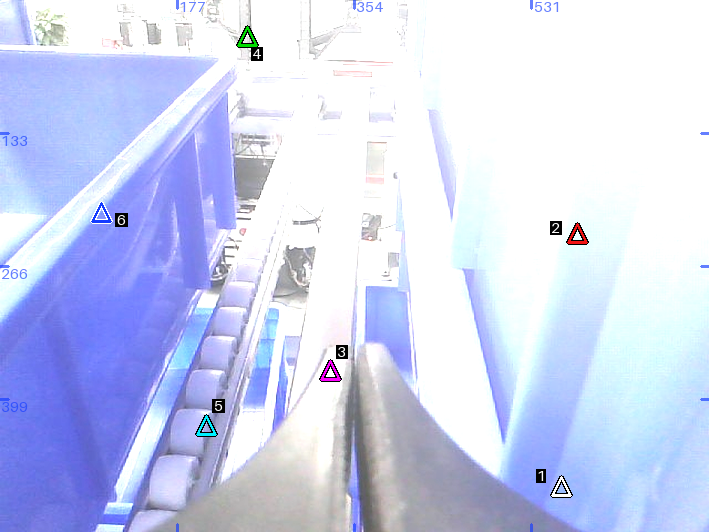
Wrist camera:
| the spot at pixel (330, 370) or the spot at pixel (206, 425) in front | the spot at pixel (330, 370) |
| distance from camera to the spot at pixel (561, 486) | 5.7 inches |
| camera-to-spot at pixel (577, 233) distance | 3.6 inches |
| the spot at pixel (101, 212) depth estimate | 9.7 inches |
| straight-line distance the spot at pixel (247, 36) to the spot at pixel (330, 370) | 94.1 inches |
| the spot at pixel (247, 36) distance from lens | 89.4 inches |
